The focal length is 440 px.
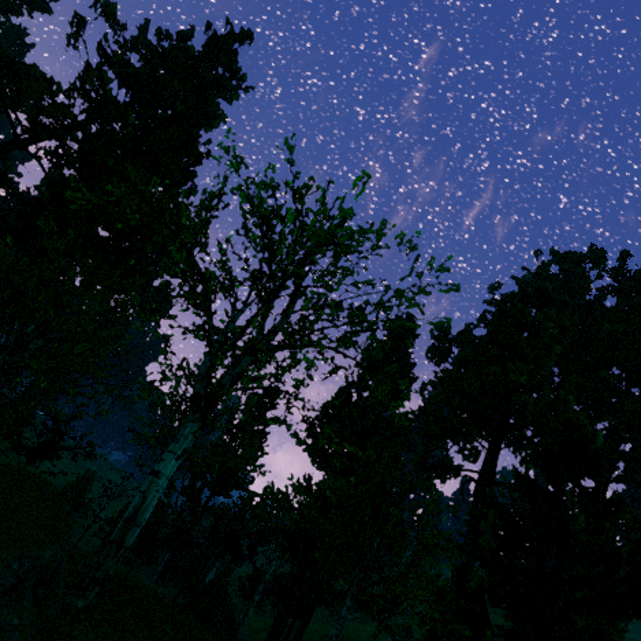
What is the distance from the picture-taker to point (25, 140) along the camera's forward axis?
33.2m

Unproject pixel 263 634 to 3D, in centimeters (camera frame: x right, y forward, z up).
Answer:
(-615, 4726, -3527)

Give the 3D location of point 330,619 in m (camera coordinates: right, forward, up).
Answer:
(1.62, 56.91, -40.68)

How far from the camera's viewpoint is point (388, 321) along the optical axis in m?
21.7

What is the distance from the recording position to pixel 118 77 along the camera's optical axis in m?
36.3

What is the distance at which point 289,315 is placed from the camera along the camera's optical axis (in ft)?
76.5

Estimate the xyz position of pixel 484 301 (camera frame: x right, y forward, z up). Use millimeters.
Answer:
(9843, 25465, 1064)

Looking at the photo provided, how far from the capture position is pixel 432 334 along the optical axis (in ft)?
152

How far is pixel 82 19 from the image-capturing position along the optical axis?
32678 mm

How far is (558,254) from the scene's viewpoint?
183ft

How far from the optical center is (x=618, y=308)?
144 feet

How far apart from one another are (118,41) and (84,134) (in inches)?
436

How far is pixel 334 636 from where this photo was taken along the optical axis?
16168mm
